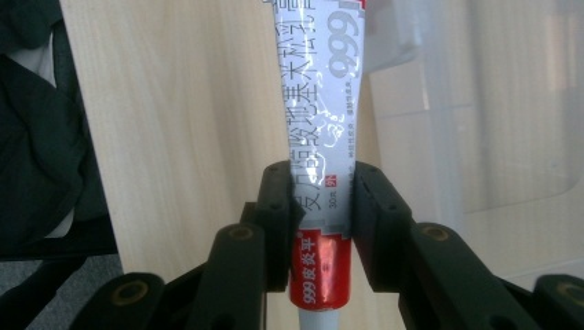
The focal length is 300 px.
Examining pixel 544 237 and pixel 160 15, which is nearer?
pixel 160 15

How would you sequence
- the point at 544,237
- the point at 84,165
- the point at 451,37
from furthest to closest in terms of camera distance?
the point at 84,165, the point at 544,237, the point at 451,37

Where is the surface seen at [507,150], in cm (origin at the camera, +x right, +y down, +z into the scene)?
(18.1, -1.2, 24.9)

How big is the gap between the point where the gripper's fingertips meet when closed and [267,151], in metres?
0.123

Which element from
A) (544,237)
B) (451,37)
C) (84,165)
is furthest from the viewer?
(84,165)

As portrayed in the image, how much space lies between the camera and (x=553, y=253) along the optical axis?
268mm

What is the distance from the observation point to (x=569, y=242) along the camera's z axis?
10.55 inches

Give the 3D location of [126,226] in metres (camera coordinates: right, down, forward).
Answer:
(-0.127, 0.047, 0.228)

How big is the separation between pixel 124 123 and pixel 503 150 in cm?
30.2

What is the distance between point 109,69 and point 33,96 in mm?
139

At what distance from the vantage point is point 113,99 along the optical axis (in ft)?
0.711

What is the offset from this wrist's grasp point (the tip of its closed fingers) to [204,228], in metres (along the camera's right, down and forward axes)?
(-0.077, 0.044, 0.122)

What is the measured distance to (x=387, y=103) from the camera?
23.4 cm

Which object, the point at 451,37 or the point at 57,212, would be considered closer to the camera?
the point at 451,37

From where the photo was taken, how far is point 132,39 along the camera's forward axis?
21.3cm

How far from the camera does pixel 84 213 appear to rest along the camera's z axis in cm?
35.0

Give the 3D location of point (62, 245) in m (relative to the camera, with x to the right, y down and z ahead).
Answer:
(-0.293, 0.104, 0.380)

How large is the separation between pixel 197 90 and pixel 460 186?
22.6 cm

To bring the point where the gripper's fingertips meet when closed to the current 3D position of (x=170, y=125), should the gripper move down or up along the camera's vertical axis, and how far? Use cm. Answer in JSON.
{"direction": "up", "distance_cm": 3.6}

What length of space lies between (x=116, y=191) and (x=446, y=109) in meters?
0.265

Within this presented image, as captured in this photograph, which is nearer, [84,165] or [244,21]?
[244,21]

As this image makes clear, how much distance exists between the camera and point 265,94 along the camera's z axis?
225mm

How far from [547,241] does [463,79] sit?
0.549 feet

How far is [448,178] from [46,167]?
0.380 meters

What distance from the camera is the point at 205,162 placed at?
0.228 m

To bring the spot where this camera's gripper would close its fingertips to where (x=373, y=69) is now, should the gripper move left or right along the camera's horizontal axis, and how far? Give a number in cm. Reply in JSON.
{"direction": "right", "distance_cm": 5.5}

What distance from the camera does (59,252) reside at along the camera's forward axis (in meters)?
0.382
